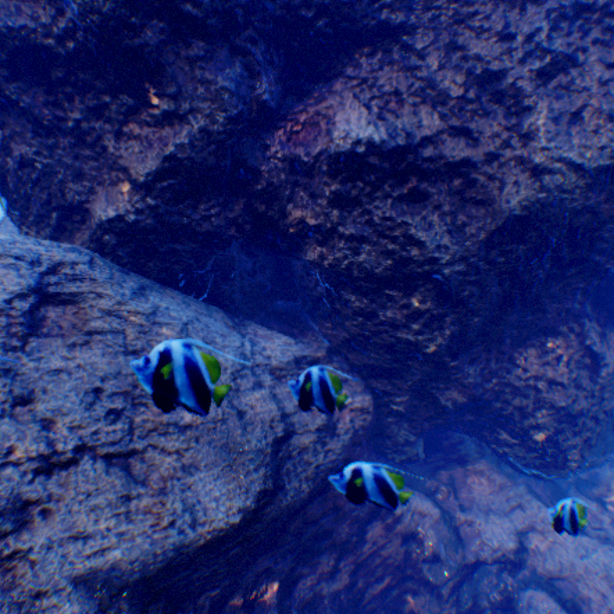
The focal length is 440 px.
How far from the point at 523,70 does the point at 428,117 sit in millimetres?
722

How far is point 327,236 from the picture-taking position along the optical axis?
3.62 metres

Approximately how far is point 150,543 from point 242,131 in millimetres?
2911

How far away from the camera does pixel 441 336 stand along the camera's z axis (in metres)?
4.03

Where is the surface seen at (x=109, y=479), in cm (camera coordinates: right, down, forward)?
(-132, 113, 291)

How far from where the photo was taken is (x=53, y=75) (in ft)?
9.71

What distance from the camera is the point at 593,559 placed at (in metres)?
5.75

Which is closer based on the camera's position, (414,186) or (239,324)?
(414,186)

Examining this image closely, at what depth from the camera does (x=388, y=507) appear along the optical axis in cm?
278

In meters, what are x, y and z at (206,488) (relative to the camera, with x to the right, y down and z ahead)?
(-0.72, 1.24, 3.15)

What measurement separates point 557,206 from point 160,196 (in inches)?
119

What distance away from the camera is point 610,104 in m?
3.29

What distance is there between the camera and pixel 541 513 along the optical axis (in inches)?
234

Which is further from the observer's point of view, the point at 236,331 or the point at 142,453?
the point at 236,331

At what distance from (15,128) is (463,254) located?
12.0 ft

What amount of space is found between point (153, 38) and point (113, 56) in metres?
0.34

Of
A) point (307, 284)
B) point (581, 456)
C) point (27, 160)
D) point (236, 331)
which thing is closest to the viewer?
point (27, 160)

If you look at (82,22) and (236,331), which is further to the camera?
(236,331)

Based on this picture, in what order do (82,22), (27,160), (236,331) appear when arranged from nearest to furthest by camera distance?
1. (82,22)
2. (27,160)
3. (236,331)

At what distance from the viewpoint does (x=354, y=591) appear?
15.8 ft

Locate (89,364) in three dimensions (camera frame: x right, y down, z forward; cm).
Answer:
(-158, 41, 311)

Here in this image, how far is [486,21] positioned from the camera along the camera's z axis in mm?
3259

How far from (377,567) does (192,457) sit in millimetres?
2868
